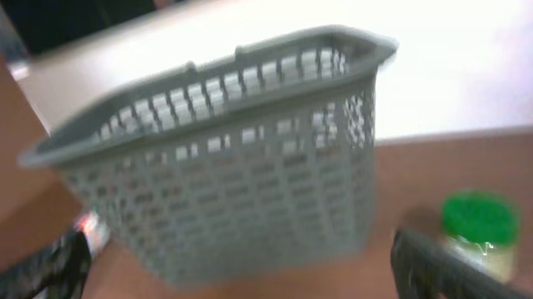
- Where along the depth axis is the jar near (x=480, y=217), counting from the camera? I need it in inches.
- About 12.4 in
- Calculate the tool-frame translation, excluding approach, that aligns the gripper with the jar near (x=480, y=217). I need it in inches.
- Right 10.2 in / down 5.5 in
